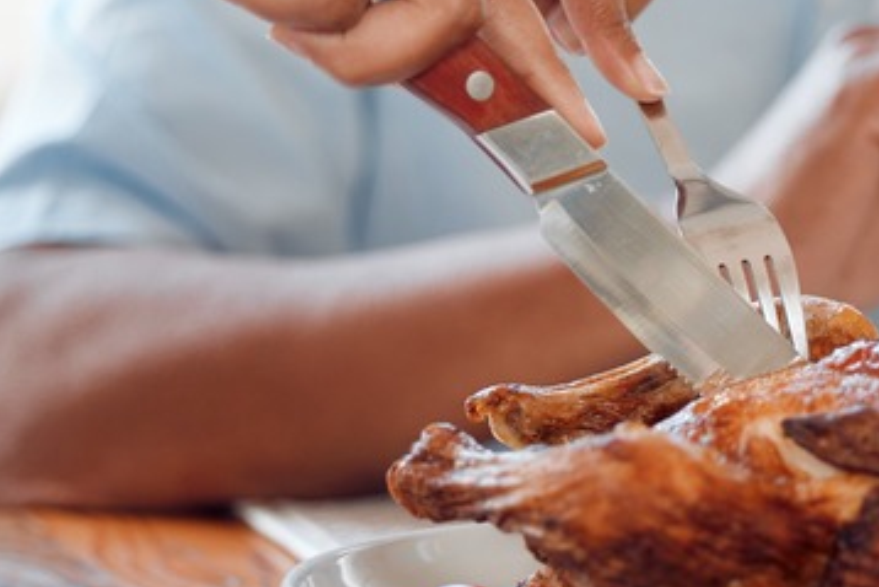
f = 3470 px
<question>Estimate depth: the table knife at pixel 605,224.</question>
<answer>It's 90.6 centimeters away.</answer>
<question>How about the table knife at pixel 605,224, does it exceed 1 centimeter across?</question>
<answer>yes</answer>
